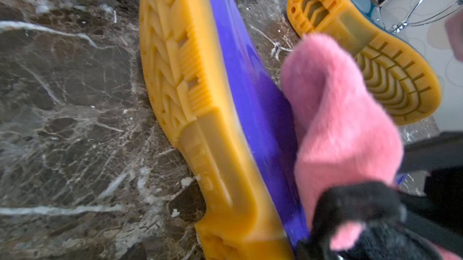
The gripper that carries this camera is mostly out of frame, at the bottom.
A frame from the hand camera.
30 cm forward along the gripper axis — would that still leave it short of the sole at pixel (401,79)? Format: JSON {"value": false}
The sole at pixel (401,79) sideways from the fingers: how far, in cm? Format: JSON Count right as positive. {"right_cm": 22.9}
